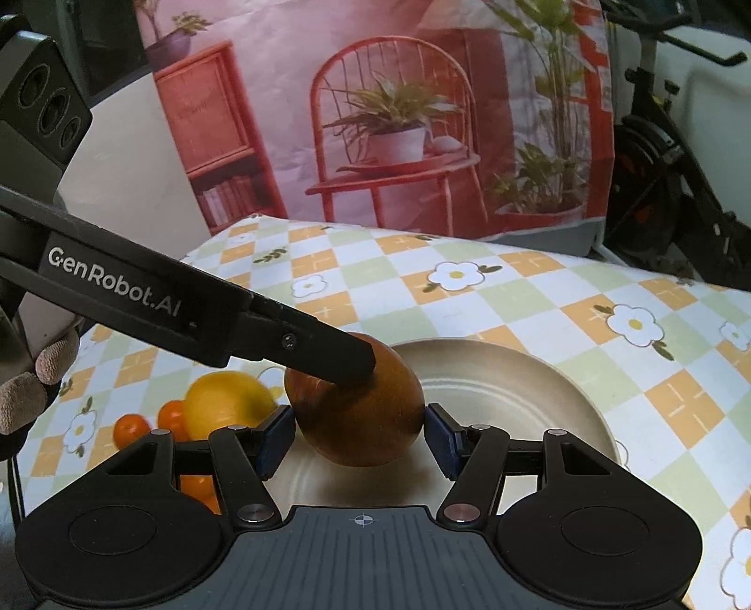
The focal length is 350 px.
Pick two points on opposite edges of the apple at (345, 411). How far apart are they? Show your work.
Physical size ≈ 5.1 cm
Opposite edges: (304, 435), (414, 373)
Size in pixels = √((414 − 304)² + (435 − 373)²) = 126 px
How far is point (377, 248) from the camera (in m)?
0.411
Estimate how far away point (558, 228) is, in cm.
94.5
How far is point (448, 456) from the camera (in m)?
0.104
